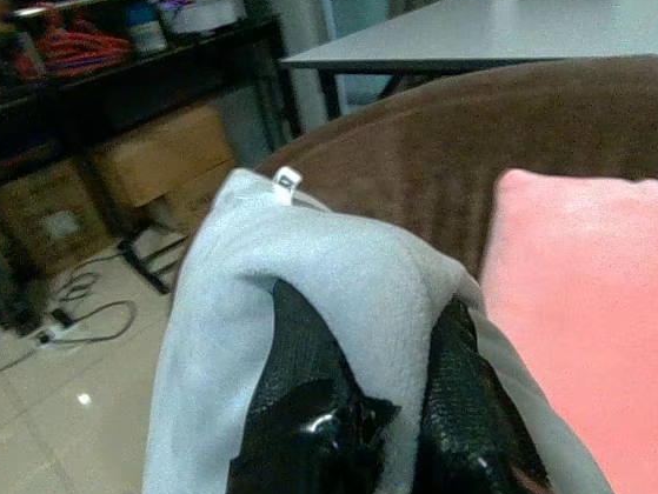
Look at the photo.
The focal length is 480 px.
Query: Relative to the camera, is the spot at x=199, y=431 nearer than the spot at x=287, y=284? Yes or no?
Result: No.
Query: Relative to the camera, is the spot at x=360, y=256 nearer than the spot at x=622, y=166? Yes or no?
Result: Yes.
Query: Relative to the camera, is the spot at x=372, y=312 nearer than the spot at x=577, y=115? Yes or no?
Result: Yes.
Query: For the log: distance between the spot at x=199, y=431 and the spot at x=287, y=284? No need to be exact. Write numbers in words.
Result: Forty-five millimetres.
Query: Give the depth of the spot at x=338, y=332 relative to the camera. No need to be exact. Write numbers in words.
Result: Sixty-three millimetres.
